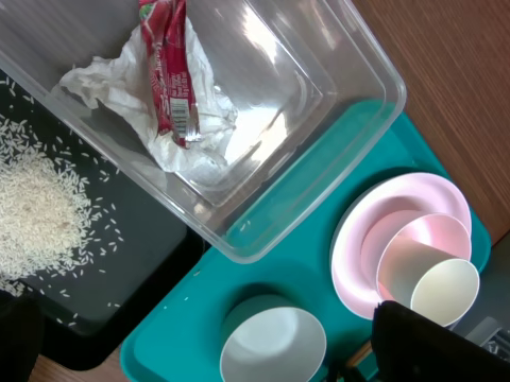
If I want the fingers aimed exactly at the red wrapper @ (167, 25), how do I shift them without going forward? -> left by 33 millimeters / up by 71 millimeters
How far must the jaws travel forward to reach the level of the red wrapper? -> 226 millimeters
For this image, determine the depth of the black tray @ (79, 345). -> 359 millimeters
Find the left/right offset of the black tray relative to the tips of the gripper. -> left by 136 millimeters
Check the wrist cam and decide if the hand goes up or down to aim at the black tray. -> down
